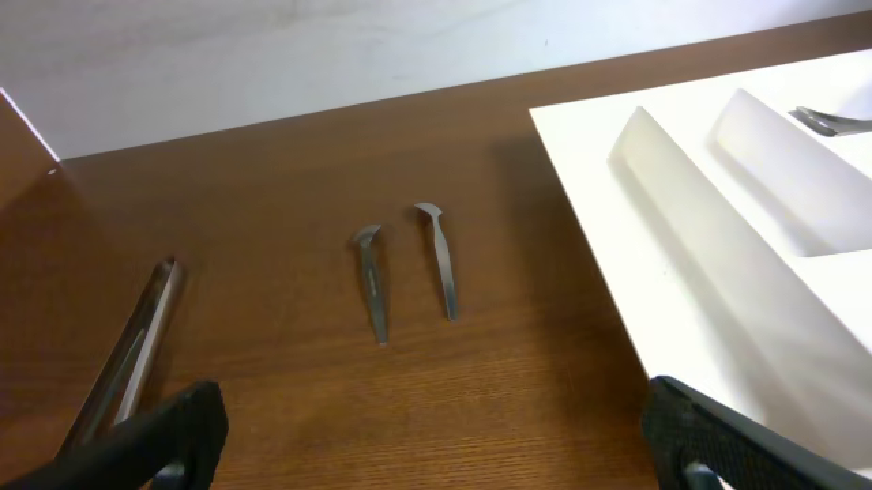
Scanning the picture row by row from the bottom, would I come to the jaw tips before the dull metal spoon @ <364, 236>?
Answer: Yes.
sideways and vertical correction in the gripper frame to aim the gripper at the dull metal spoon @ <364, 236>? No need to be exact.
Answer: The in-plane displacement from the gripper axis to the dull metal spoon @ <364, 236> amounts to 2 in to the left and 3 in down.
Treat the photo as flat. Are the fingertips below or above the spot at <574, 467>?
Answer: In the photo, the fingertips are above the spot at <574, 467>.
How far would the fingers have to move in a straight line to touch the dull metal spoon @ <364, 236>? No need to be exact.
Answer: About 11 in from the dull metal spoon @ <364, 236>.
